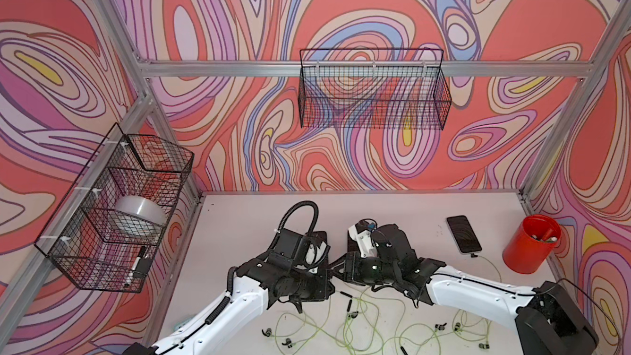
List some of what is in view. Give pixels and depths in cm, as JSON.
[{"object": "green earphone cable", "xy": [399, 336], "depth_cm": 89.9}, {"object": "green earphone cable", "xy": [483, 343], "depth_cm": 88.6}, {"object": "red cylindrical cup", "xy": [536, 236], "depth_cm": 101.3}, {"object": "white tape roll in basket", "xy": [143, 207], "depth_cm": 75.4}]
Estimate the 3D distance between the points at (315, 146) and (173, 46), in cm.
46.4
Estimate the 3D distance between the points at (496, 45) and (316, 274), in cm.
73.7
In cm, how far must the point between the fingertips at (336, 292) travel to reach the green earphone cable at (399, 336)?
21.8
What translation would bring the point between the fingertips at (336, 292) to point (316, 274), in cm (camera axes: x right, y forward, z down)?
-4.1, -7.7, -5.4
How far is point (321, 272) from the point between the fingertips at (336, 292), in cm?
10.6
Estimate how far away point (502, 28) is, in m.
0.852
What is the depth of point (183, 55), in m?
0.897
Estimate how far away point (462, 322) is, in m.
0.920
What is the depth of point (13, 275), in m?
0.584
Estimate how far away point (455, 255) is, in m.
1.060
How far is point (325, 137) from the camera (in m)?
1.104
